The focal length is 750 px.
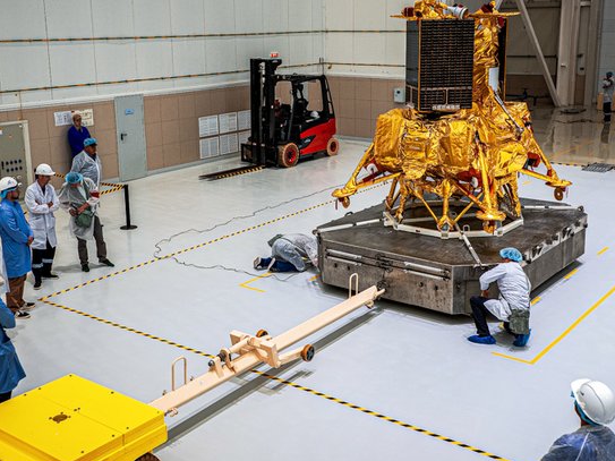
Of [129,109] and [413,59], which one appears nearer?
[413,59]

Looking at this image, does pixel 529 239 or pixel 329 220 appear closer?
pixel 529 239

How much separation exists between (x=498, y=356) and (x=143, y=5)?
12.2 m

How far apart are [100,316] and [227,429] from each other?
3309mm

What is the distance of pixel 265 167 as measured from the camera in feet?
61.7

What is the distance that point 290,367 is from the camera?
7950 millimetres

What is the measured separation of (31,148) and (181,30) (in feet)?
16.1

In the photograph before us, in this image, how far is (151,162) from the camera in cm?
1792

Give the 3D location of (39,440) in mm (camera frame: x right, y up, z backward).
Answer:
(-1848, -1442, -5156)

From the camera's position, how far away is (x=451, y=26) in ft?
32.8

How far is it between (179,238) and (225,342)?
451 cm

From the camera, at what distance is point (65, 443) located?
512cm

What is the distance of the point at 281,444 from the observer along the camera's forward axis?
6.47 meters

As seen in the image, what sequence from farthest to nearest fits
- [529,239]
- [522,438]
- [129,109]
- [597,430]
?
[129,109] → [529,239] → [522,438] → [597,430]

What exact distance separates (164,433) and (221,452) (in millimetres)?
872

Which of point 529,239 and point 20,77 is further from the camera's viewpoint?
point 20,77

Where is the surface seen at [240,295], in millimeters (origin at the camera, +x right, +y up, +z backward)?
(-896, -865, -10047)

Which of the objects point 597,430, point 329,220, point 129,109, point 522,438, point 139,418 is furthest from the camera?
point 129,109

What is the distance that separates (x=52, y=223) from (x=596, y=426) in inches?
319

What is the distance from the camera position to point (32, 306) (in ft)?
31.6

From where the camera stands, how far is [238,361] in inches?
287

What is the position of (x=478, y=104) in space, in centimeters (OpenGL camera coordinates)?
(240, 176, -1051)

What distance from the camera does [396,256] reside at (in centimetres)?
924
